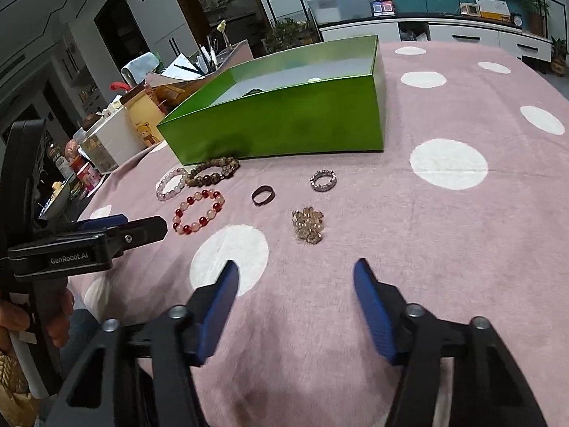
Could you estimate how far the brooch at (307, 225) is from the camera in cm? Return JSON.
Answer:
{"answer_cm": 16.4}
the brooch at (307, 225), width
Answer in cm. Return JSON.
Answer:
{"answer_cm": 2.2}
